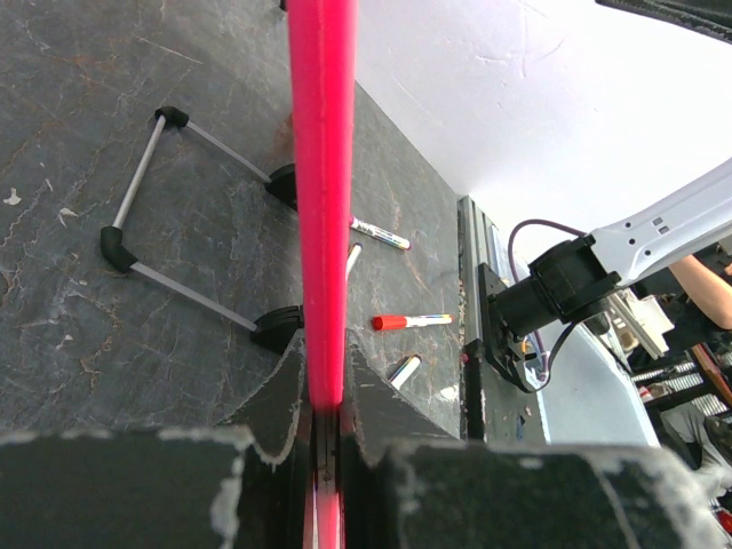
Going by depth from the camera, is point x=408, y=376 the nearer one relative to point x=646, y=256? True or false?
true
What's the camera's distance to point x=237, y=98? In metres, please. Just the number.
0.444
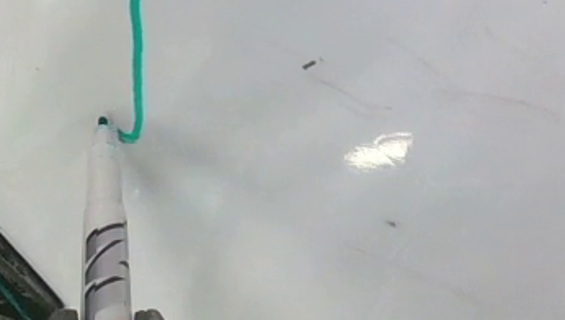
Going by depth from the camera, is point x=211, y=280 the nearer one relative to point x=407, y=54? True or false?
false
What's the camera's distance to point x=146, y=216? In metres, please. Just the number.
0.195
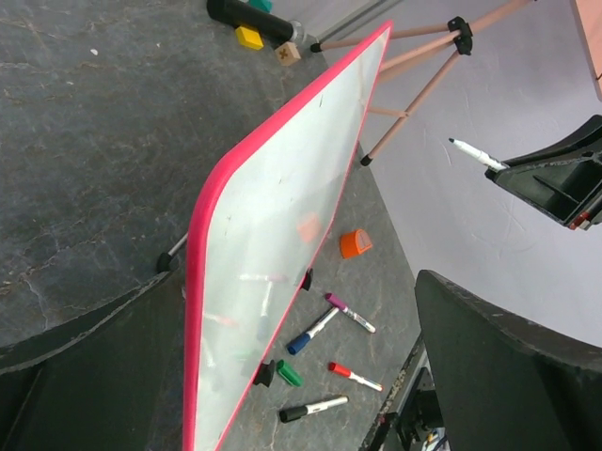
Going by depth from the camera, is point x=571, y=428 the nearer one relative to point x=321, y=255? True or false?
true
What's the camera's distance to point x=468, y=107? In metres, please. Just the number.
0.850
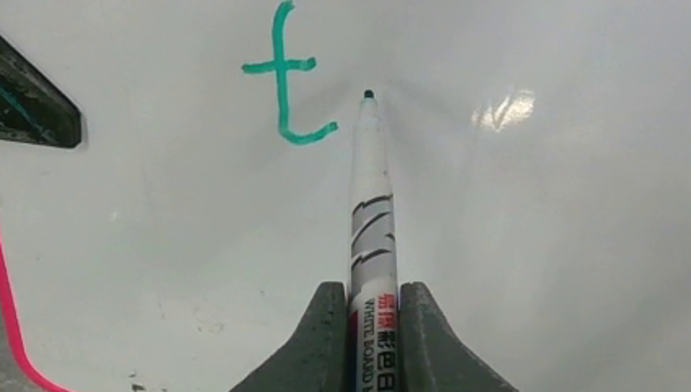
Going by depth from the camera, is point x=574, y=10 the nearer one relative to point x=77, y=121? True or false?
true
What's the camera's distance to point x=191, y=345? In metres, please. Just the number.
0.270
